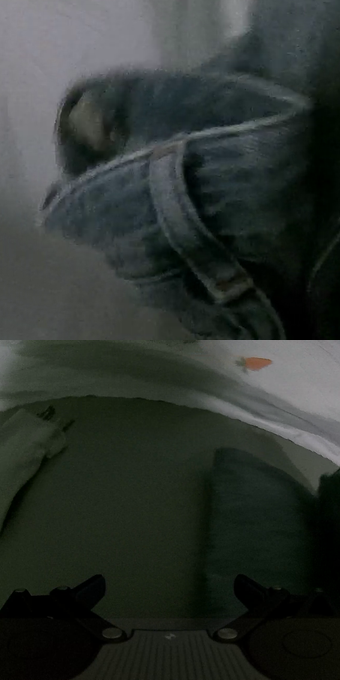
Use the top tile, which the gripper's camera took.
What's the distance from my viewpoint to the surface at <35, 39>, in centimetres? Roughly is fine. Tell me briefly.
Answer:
Relative to the camera, the surface at <35, 39> sits at a depth of 42 cm.
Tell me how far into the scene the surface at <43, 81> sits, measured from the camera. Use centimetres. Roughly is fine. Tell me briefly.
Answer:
In camera coordinates, the surface at <43, 81> has a depth of 44 cm.
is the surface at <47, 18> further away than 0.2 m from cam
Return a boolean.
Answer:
true
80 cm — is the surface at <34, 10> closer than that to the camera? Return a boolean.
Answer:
true
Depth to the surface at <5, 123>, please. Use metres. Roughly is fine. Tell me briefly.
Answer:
The camera is separated from the surface at <5, 123> by 0.45 m.
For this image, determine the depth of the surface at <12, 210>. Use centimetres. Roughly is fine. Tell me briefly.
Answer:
The surface at <12, 210> has a depth from the camera of 49 cm.
